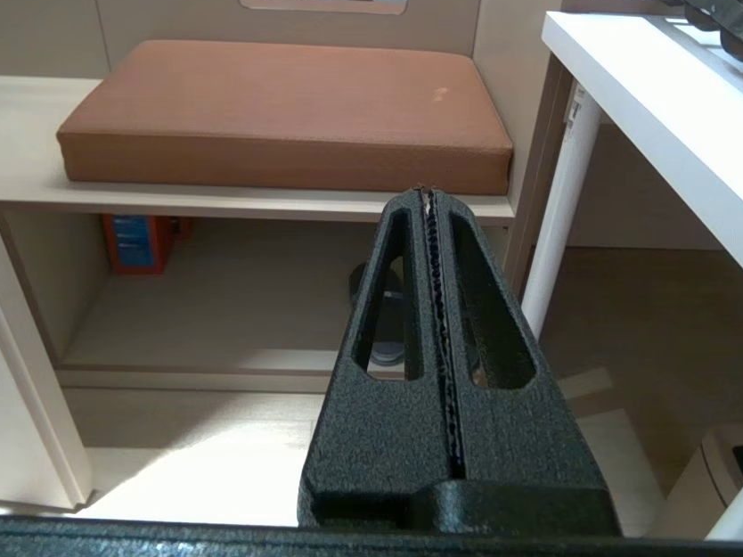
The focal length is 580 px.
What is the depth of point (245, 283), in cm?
126.9
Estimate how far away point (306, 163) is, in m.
0.898
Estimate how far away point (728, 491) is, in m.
0.711
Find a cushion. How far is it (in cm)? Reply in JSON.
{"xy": [286, 117], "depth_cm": 93.1}
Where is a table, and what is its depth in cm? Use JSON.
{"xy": [732, 182], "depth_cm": 37.1}
